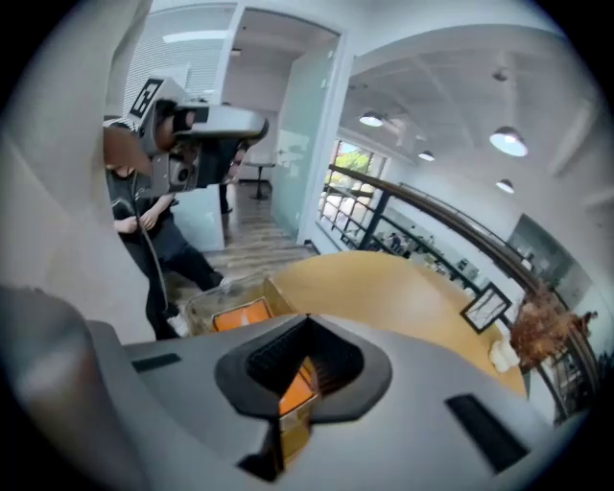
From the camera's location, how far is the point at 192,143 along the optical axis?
130 mm

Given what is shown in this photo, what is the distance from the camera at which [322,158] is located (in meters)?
1.23

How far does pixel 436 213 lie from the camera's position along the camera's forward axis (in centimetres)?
53.5

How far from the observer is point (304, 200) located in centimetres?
145.5

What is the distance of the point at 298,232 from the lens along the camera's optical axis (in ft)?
5.50

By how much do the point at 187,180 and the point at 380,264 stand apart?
550mm

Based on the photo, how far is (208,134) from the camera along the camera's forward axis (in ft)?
0.37

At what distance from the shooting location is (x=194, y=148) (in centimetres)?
14.0

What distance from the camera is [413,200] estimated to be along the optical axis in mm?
654

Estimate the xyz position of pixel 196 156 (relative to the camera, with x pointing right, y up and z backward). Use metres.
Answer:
(-0.155, 0.120, -0.151)

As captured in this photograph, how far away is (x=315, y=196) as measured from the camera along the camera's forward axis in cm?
145.1

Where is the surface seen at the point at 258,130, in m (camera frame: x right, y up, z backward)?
(-0.053, 0.121, -0.126)

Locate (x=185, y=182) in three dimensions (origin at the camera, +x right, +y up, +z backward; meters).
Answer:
(-0.176, 0.087, -0.160)
